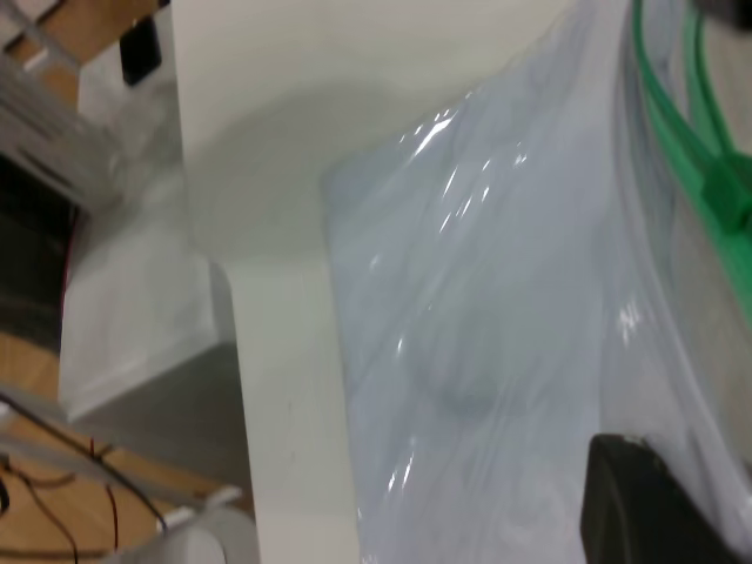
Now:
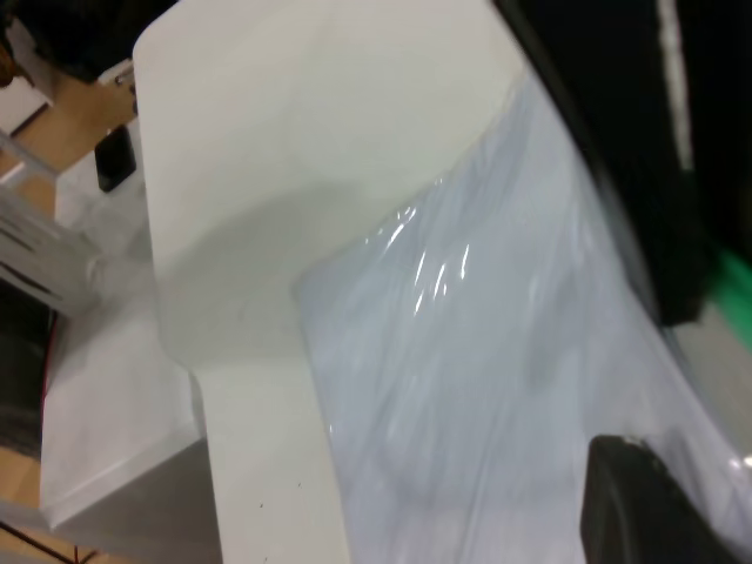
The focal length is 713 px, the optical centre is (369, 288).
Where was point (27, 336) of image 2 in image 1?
[48, 230]
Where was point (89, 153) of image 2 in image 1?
[114, 43]
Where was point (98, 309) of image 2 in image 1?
[119, 207]
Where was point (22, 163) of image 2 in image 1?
[46, 50]
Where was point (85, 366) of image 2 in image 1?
[105, 263]
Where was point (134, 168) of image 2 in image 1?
[160, 61]
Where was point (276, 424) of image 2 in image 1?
[306, 325]
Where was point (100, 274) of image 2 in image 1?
[122, 171]
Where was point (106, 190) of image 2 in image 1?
[130, 84]
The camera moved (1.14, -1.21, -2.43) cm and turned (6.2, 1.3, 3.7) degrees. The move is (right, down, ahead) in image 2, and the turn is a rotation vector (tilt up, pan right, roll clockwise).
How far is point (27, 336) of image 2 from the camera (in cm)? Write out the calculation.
Same point in image 1: (48, 230)
Lens distortion: small
Without the rotation = (48, 230) rotated by (-6.2, -1.3, -3.7) degrees = (28, 329)
Parallax in y = 329 - 336 = -7 px, too small to triangulate
Depth by eye ≈ 116.4 cm
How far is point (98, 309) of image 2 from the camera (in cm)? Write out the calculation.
Same point in image 1: (119, 207)
Lens distortion: small
Without the rotation = (119, 207) rotated by (-6.2, -1.3, -3.7) degrees = (100, 301)
Parallax in y = 301 - 309 = -8 px, too small to triangulate
Depth by eye ≈ 116.3 cm
